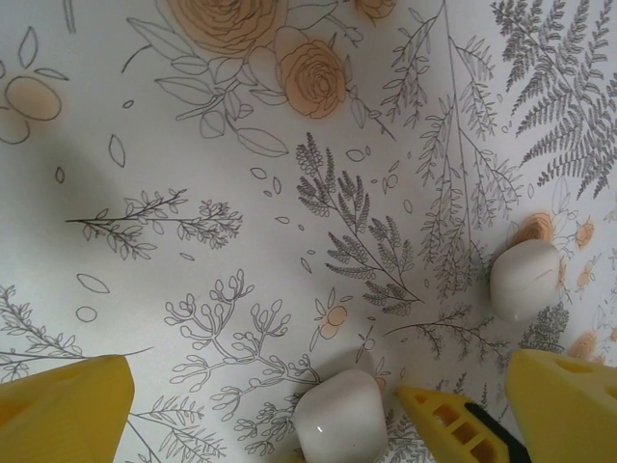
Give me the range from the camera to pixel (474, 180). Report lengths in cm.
19.3 cm, roughly.
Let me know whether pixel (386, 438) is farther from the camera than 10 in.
no
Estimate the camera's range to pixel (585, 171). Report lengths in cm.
It's about 23.5 cm away.
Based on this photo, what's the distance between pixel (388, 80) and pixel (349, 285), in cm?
Somewhere around 9.1 cm.
